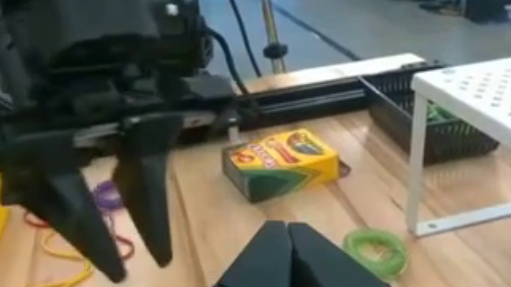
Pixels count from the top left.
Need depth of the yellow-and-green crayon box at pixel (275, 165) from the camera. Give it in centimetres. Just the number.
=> 49.0
